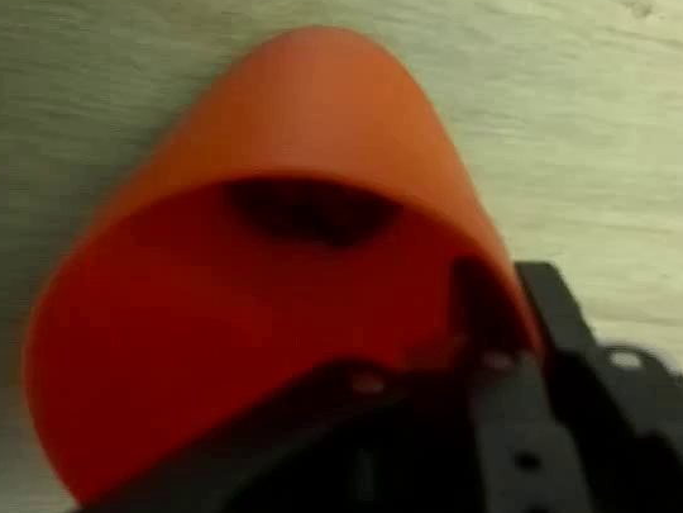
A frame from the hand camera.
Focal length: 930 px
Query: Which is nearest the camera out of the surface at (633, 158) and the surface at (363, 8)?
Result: surface at (363, 8)
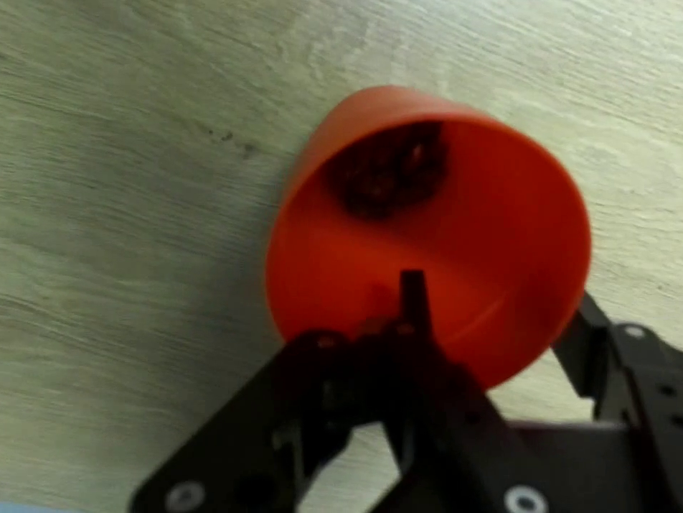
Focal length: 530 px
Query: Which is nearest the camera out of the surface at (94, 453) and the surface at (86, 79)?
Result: surface at (86, 79)
